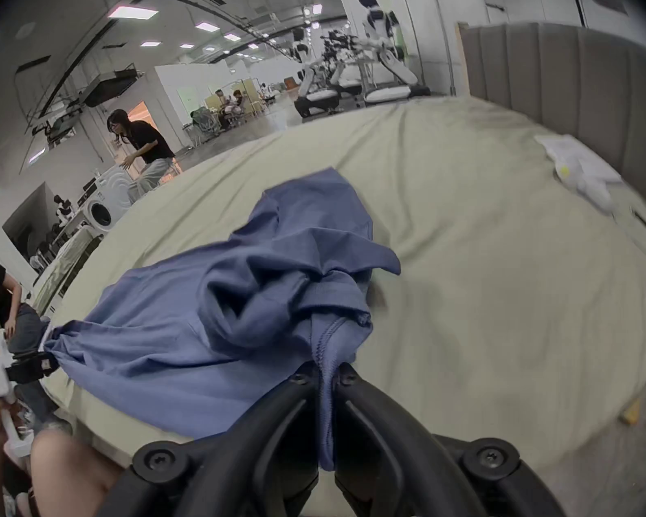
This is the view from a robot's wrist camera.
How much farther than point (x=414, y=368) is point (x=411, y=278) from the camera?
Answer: Roughly 5.9 cm farther from the camera.
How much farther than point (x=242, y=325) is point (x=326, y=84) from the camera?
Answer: Roughly 356.6 cm farther from the camera.
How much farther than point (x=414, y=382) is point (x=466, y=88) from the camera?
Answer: Roughly 190.4 cm farther from the camera.
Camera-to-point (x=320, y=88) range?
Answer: It's roughly 351.2 cm from the lens.
